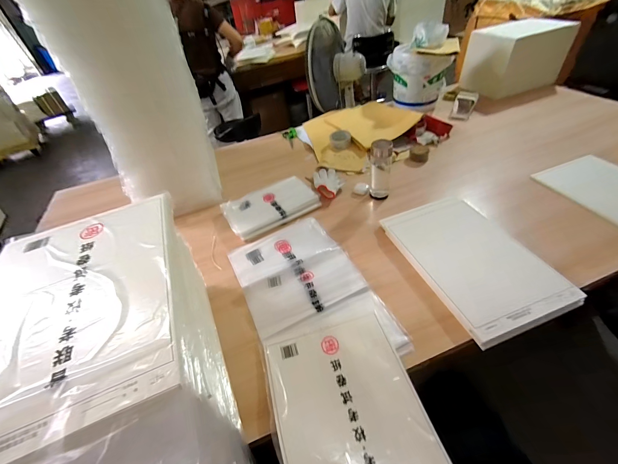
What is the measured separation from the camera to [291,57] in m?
2.457

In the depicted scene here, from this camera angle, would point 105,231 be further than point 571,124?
No

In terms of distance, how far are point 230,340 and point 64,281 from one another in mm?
340

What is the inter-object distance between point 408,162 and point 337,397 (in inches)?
34.08

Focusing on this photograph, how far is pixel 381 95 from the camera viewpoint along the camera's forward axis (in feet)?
8.459

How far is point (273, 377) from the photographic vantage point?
1.849 ft

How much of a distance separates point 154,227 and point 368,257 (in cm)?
53.6

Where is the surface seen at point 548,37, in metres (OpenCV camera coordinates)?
(0.978, -0.791, 1.151)

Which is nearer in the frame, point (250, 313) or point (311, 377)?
point (311, 377)

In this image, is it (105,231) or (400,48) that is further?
(400,48)

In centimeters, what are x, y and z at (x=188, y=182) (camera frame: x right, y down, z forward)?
(-39.9, -16.3, 93.5)

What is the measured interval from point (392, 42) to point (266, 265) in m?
2.188

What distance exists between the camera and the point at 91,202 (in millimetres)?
896

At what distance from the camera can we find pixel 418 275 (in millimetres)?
709

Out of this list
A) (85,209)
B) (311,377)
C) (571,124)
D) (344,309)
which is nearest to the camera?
(311,377)

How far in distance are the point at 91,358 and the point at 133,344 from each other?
0.046 metres

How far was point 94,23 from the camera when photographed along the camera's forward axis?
63.3 centimetres

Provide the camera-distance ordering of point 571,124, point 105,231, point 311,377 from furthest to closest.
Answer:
point 571,124 → point 311,377 → point 105,231

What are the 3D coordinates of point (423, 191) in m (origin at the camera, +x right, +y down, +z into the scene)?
(0.440, -0.156, 1.087)

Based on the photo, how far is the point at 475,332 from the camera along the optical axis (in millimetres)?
569

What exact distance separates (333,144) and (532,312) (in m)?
0.878

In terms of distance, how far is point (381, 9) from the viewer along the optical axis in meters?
2.034

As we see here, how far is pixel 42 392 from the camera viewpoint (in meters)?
0.291
